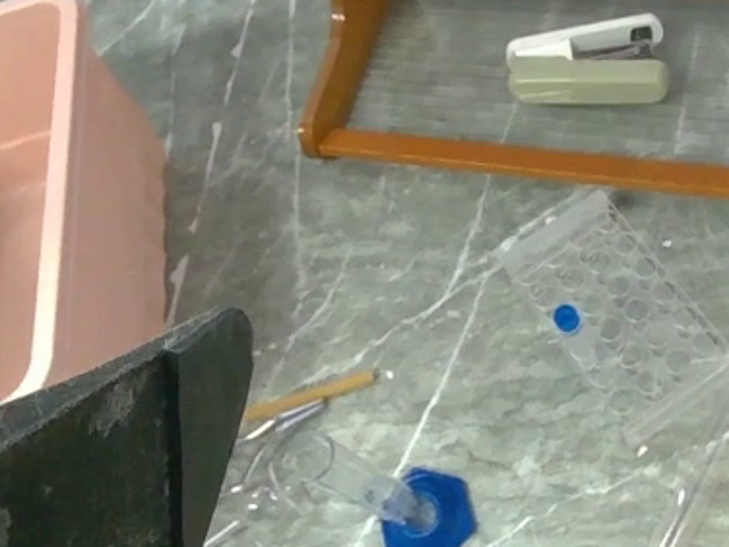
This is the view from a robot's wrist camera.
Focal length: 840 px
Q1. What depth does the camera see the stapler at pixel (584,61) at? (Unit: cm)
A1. About 53.0 cm.

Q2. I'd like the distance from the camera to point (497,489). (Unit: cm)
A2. 48.3 cm or so.

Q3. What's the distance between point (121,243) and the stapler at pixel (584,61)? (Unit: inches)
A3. 12.4 in

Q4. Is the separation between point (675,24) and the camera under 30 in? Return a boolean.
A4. True

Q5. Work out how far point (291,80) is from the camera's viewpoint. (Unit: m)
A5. 0.663 m, roughly.

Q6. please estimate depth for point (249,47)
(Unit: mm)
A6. Somewhere near 693 mm.

